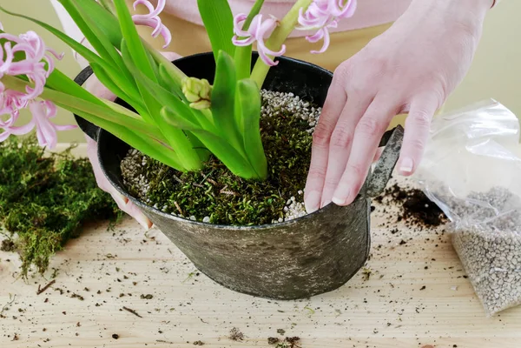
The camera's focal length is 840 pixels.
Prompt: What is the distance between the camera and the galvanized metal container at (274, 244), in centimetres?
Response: The range from the camera to the galvanized metal container at (274, 244) is 55.1 centimetres.

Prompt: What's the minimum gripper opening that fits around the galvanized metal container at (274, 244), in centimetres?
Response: Edge to edge, the galvanized metal container at (274, 244) spans 22.5 centimetres.

